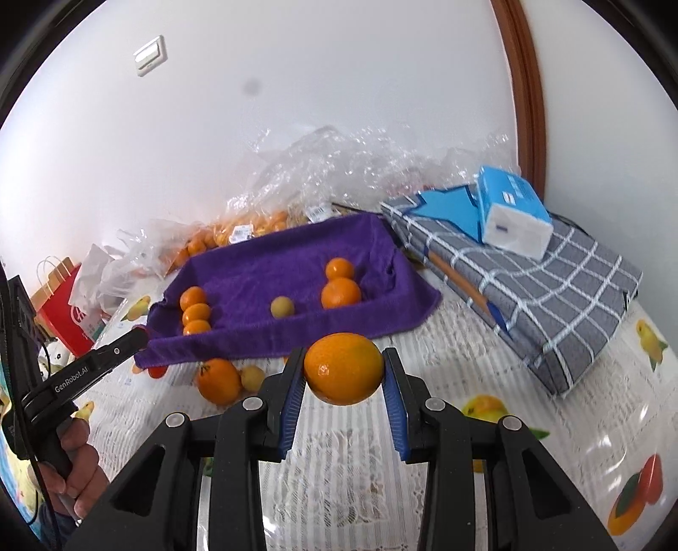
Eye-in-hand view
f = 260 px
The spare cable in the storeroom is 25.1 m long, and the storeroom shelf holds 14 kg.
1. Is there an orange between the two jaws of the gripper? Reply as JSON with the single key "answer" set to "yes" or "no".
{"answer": "yes"}
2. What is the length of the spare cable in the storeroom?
The spare cable in the storeroom is 25.1 m long.
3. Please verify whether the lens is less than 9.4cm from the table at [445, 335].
no
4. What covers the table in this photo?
The table is covered with a whitish tablecloth printed with fruit.
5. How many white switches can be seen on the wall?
There is one white switch on the wall.
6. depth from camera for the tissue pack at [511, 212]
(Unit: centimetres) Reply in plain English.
The tissue pack at [511, 212] appears at a camera distance of 23.9cm.
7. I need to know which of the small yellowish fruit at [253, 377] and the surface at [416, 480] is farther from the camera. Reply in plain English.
From the camera's viewpoint, the farther of the small yellowish fruit at [253, 377] and the surface at [416, 480] is the small yellowish fruit at [253, 377].
